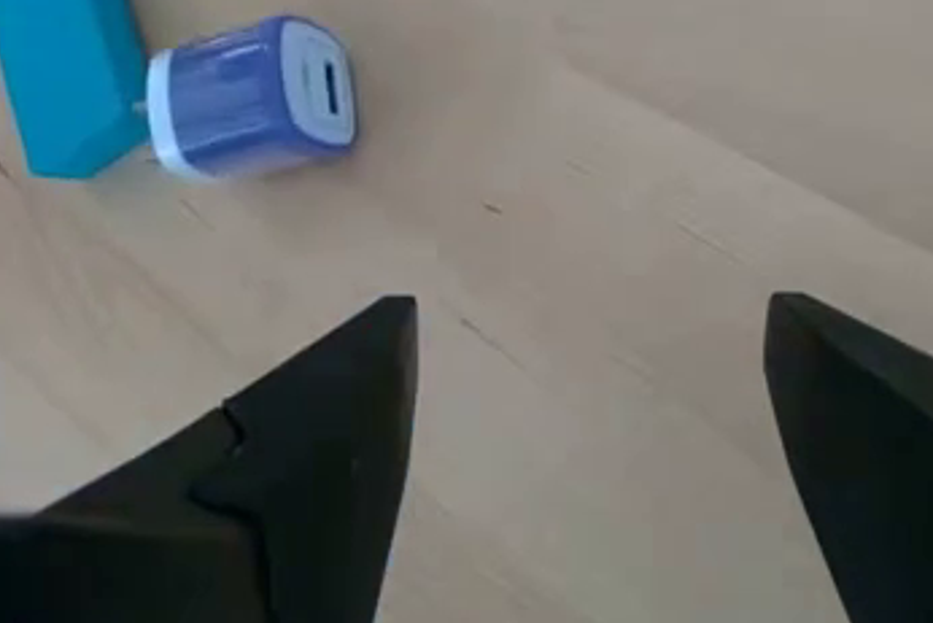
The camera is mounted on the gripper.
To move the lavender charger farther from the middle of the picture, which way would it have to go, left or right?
Left
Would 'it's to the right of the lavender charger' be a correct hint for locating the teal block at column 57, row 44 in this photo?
No
